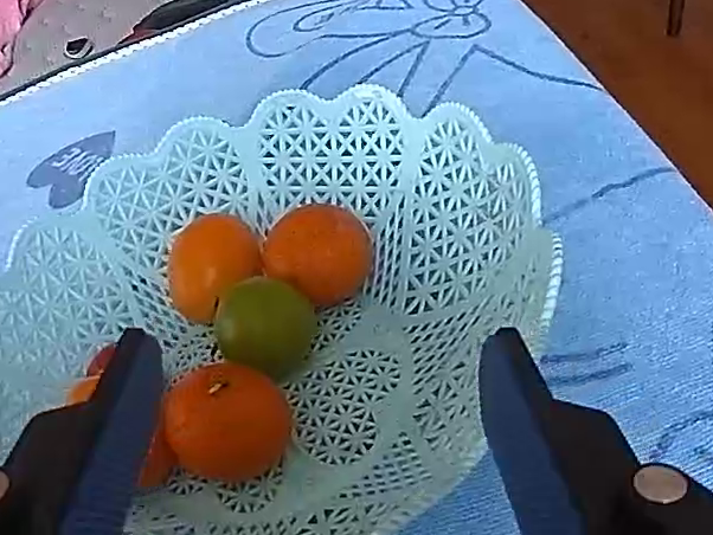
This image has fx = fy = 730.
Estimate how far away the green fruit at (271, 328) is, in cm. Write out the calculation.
Physical size ≈ 3.5 cm
Opposite edges: (218, 306), (313, 345)
Size in the image = √((313 − 218)² + (345 − 306)²) = 103 px
Depth = focal length × physical size ÷ size in the image = 730 × 3.5 ÷ 103 = 24.8 cm
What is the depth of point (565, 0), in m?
2.002
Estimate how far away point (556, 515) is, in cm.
7.7
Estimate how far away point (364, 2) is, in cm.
47.6
